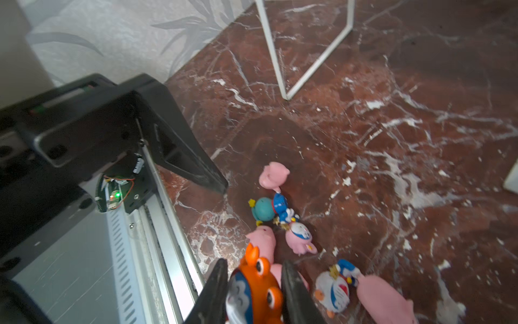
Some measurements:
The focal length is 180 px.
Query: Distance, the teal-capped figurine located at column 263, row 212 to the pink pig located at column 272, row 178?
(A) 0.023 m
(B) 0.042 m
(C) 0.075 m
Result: (B)
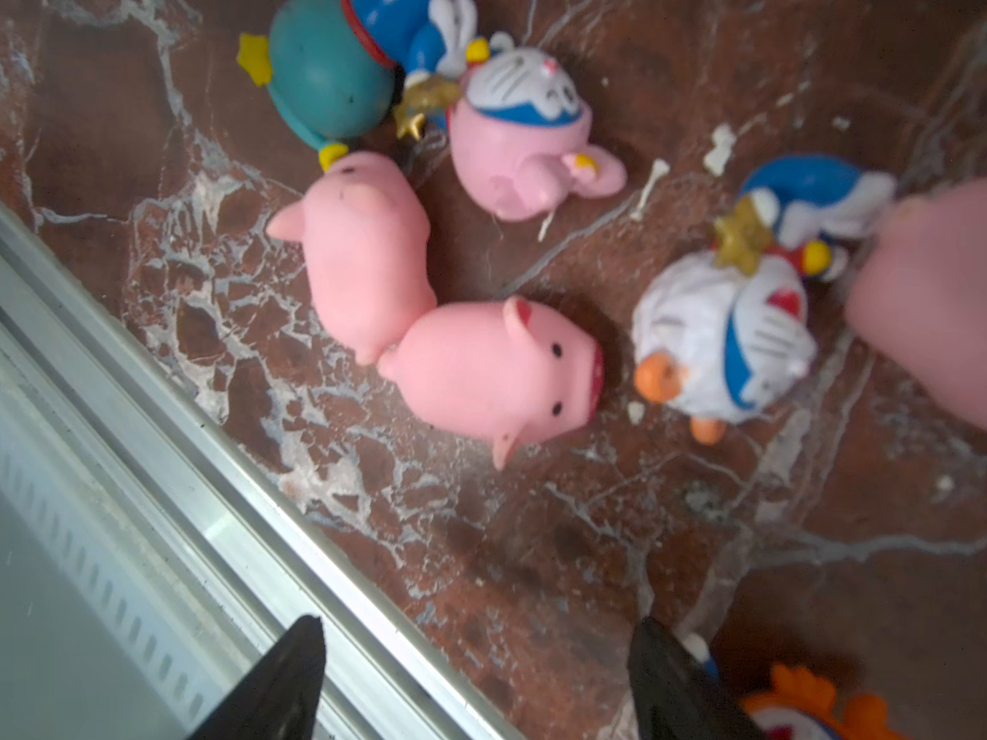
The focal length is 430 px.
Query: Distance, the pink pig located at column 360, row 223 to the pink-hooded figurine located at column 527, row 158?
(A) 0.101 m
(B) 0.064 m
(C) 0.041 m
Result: (C)
